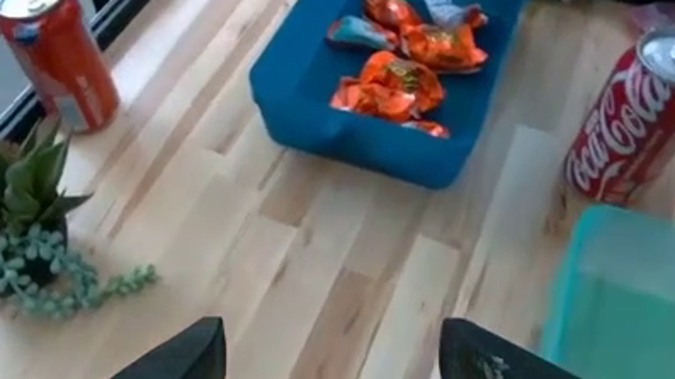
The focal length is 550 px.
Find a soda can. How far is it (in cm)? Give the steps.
Pixel: (38, 9)
Endpoints: (24, 71), (91, 37)
Size in the image = sqrt((91 - 24)^2 + (71 - 37)^2) = 75 px
True size ≈ 6.0 cm
Distance = focal length * true size / size in the image = 550 * 6.0 / 75 = 44.0 cm
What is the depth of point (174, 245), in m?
0.441
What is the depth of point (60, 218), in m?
0.389
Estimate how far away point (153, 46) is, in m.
0.566
